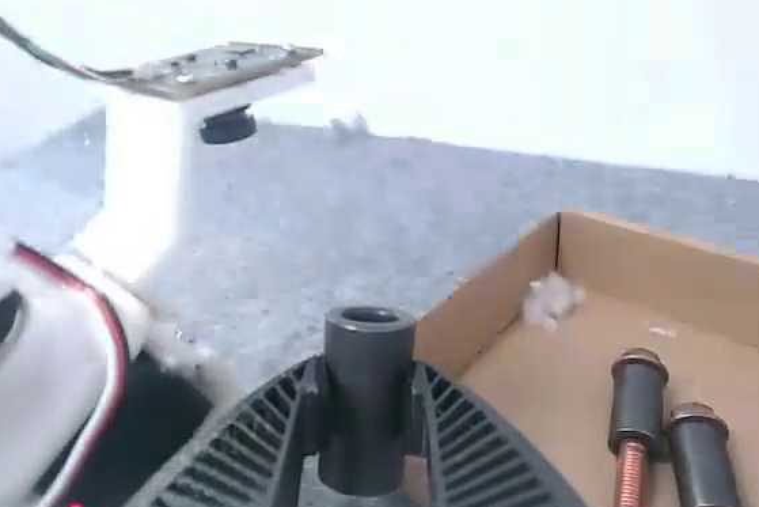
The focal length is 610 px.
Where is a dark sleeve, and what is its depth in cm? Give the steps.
Location: (368, 339)
Opposite edges: (367, 306), (367, 495)
Size in pixels = 495 − 306 = 189 px
Actual size ≈ 3.8 cm
Distance = focal length × actual size ÷ size in pixels = 610 × 3.8 ÷ 189 = 12.3 cm
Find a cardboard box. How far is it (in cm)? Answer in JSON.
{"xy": [714, 276], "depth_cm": 26.2}
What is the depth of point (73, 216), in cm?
44.5
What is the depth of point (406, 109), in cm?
47.1
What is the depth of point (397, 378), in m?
0.12
